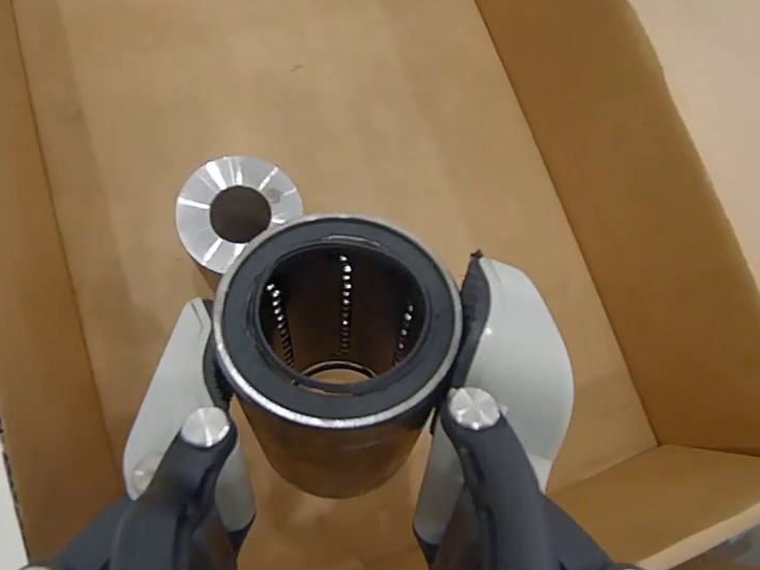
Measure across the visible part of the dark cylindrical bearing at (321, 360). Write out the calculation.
True size ≈ 5.0 cm
Opposite edges: (242, 403), (456, 288)
Size in the image = √((456 − 242)² + (403 − 288)²) = 243 px
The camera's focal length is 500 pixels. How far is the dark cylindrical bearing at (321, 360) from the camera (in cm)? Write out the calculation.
Depth = focal length × true size / size in the image = 500 × 5.0 / 243 = 10.3 cm
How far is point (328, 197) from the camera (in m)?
0.203
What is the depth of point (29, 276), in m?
0.153
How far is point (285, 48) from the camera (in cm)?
21.4
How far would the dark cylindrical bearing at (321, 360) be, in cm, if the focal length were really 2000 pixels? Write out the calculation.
Depth = focal length × true size / size in the image = 2000 × 5.0 / 243 = 41.2 cm
